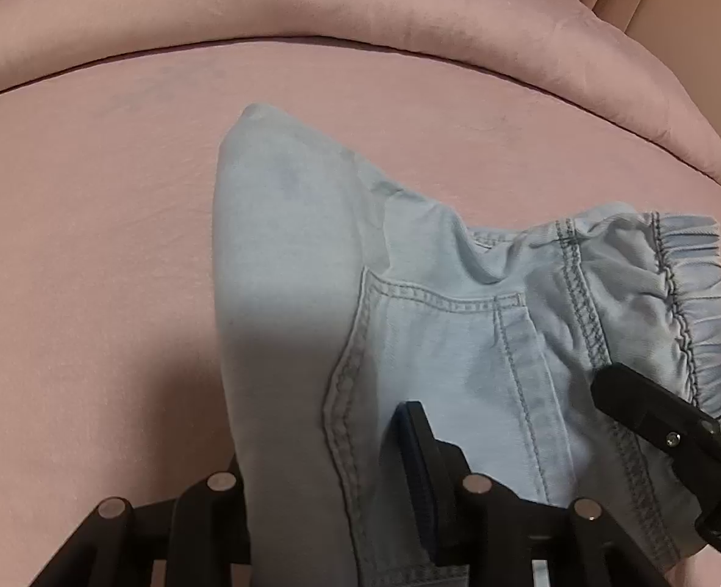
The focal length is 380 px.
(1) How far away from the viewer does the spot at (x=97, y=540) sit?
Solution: ~4.7 cm
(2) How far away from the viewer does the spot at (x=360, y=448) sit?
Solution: ~10.0 cm
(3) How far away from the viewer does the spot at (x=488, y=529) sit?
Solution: ~6.0 cm
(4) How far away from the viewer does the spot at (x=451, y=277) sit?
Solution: ~16.4 cm
